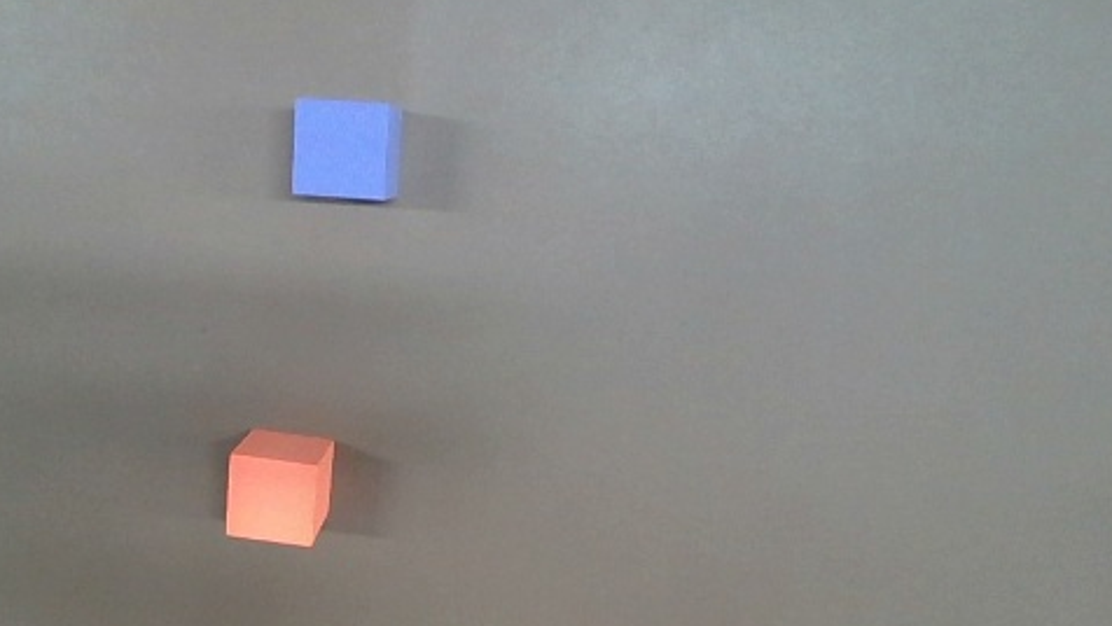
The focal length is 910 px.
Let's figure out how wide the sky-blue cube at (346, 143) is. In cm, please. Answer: Something like 6.5 cm.
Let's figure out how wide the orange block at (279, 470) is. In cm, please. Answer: Something like 7.0 cm.
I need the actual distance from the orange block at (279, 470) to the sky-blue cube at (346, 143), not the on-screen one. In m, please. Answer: Close to 0.224 m.
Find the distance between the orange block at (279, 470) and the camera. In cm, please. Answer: The depth is 61.9 cm.
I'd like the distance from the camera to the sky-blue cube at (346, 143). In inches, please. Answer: Roughly 22.5 in from the viewpoint.
